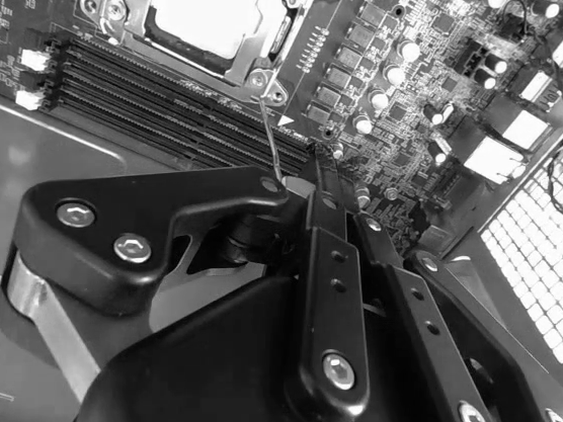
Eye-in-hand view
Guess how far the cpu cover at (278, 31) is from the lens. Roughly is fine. Estimated at 18 cm.
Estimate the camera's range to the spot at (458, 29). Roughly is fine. Estimated at 18 cm.
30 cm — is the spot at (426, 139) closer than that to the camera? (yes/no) Yes.
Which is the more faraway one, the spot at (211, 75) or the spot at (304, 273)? My answer is the spot at (211, 75).
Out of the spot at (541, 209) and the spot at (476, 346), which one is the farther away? the spot at (541, 209)
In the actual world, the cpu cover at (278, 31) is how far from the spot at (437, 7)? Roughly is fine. Close to 7 cm.
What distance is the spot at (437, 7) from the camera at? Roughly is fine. It's roughly 17 cm from the lens.
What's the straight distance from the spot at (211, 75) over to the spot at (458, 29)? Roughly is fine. Estimated: 12 cm.
